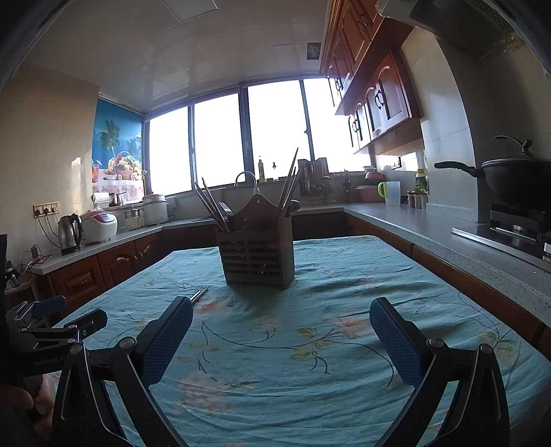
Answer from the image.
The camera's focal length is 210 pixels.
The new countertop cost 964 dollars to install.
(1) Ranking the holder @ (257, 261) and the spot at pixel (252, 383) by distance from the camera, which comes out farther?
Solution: holder @ (257, 261)
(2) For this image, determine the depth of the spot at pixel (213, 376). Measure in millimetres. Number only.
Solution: 183
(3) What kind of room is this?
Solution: A kitchen
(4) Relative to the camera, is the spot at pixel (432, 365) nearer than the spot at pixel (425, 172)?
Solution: Yes
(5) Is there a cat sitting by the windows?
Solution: No, there is no cat in view.
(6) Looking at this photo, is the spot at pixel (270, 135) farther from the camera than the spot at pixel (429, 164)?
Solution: Yes
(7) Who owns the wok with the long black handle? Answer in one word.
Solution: Unknown
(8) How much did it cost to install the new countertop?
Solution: 964 dollars
